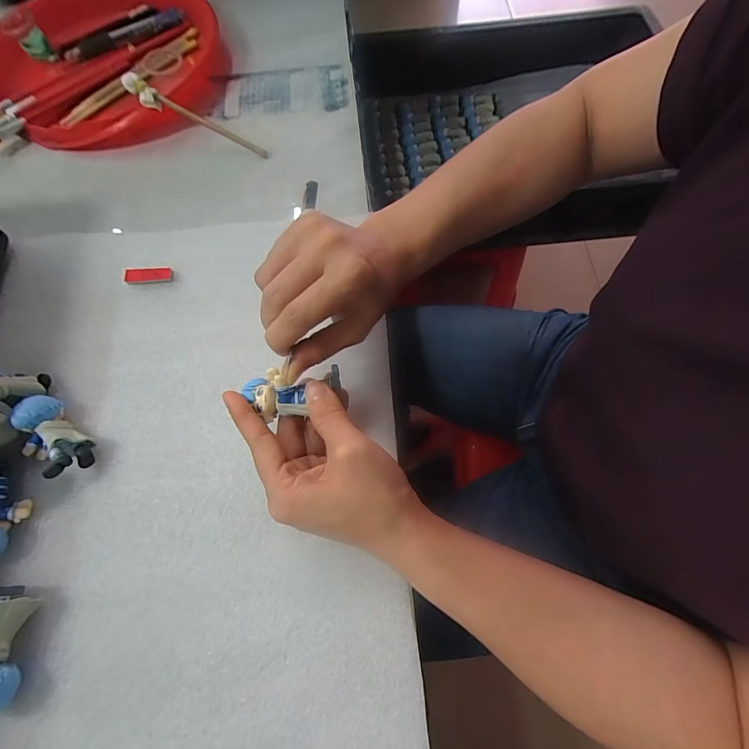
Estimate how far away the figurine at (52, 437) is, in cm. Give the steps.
Endpoints: (25, 397), (83, 469)
Actual size: about 6.3 cm
Size in the image = sqrt((83 - 25)^2 + (469 - 397)^2) = 92 px
Focal length: about 400 px
Depth = focal length * actual size / size in the image = 400 * 6.3 / 92 = 27.4 cm
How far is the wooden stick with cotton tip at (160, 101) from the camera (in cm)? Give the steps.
Endpoints: (122, 75), (265, 159)
Actual size: about 15.9 cm
Size in the image = sqrt((265 - 122)^2 + (159 - 75)^2) = 166 px
Depth = focal length * actual size / size in the image = 400 * 15.9 / 166 = 38.3 cm
